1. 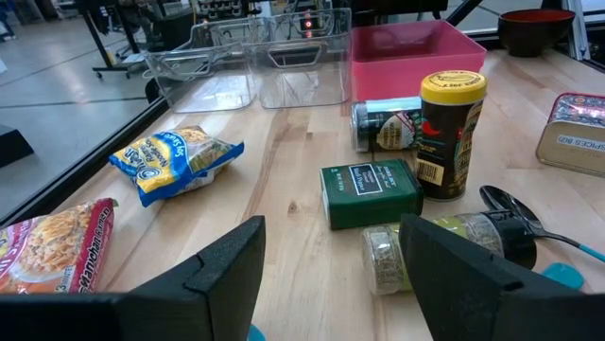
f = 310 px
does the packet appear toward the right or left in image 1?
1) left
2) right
1)
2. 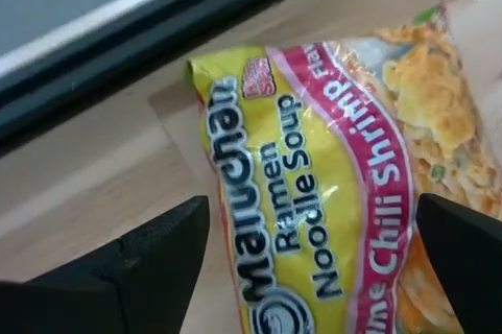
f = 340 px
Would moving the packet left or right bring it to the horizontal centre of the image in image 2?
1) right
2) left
2)
